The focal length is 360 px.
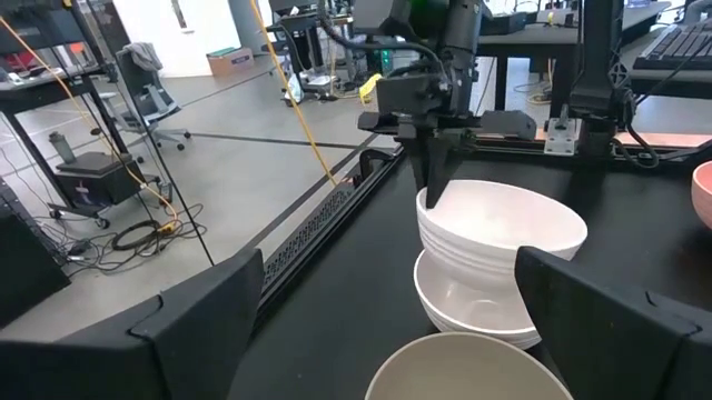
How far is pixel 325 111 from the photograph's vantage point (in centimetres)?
422.3

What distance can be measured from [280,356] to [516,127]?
34.8 centimetres

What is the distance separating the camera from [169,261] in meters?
2.153

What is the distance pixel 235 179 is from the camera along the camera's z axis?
9.806 ft

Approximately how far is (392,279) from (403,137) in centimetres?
21.0

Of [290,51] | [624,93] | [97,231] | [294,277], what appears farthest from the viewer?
[290,51]

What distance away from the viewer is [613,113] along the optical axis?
61.0 cm

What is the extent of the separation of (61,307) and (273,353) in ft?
7.167

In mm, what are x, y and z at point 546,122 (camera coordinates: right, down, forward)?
(439, -188, 834)

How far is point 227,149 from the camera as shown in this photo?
3.595 m

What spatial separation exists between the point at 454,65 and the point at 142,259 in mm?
2402

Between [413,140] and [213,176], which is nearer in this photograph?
[413,140]

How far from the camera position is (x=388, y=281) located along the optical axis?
19.27 inches

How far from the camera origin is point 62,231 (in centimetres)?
262.8

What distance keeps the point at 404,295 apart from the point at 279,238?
1808 mm

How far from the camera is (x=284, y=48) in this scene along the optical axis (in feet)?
16.883

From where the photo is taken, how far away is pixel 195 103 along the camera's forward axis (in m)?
5.301

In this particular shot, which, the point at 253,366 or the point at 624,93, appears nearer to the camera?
the point at 253,366

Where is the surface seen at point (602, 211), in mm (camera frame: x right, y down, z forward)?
(371, 13, 543)

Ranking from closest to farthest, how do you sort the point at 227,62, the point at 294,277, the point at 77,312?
the point at 294,277
the point at 77,312
the point at 227,62

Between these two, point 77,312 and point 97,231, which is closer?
point 77,312

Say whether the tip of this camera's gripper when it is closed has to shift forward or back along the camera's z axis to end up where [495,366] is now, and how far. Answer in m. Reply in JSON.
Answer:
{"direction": "forward", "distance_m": 0.194}

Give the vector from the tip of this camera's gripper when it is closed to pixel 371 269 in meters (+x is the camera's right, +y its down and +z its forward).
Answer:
(0.007, 0.075, 0.404)

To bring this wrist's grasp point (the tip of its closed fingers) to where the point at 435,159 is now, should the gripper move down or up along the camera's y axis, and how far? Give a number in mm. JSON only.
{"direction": "up", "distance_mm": 64}

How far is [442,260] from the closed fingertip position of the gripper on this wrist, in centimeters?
22.8

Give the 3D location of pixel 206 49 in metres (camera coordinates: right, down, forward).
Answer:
(-2.648, -2.676, 6.205)

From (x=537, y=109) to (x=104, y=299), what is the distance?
3460mm
